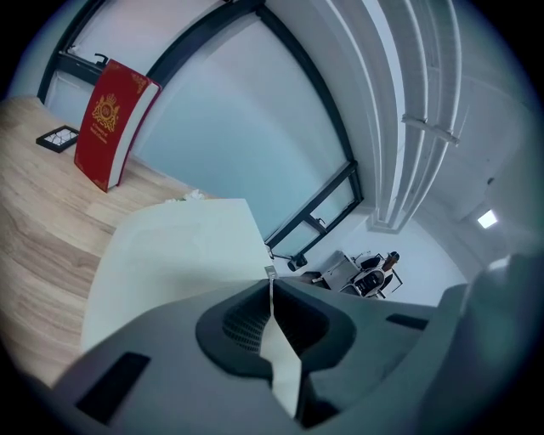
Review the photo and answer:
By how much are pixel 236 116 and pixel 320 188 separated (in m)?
1.13

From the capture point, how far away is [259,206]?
1.26 m

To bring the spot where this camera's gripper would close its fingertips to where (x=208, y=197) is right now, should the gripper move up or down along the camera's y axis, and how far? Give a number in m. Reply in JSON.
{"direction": "up", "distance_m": 0.144}

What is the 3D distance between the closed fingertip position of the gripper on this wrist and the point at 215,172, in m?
0.94

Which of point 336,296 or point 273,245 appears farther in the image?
point 273,245

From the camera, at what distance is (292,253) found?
223.8 cm

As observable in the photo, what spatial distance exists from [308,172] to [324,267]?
2.19m

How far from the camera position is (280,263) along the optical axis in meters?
2.00

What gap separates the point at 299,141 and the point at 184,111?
85.1 cm

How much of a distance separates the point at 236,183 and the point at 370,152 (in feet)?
4.03

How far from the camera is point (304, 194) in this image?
4.614 ft

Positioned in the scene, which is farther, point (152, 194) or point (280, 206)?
point (280, 206)

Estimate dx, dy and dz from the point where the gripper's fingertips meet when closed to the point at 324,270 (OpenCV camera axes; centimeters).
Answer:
(114.6, 109.5, 244.2)

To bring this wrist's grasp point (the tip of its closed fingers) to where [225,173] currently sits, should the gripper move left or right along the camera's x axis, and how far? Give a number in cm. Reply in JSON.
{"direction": "left", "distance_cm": 34.6}

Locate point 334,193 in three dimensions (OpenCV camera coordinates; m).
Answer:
(0.847, -0.325, 1.598)

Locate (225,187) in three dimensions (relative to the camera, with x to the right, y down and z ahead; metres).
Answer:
(-0.360, -0.242, 0.982)

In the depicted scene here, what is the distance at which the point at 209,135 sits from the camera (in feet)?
2.27

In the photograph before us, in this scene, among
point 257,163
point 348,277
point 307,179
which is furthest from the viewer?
point 348,277

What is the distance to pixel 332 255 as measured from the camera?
233.3 centimetres

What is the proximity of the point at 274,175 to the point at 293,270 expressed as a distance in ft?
5.38

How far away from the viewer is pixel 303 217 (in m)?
1.54

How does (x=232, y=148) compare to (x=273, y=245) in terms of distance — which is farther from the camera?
(x=273, y=245)

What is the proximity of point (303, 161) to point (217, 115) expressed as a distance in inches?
31.30

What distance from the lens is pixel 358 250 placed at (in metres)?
2.42

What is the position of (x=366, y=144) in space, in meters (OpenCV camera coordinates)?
(0.841, -0.647, 0.884)

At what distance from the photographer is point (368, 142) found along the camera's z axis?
847 millimetres

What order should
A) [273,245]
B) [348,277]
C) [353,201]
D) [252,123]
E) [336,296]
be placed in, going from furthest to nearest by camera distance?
1. [348,277]
2. [353,201]
3. [273,245]
4. [252,123]
5. [336,296]
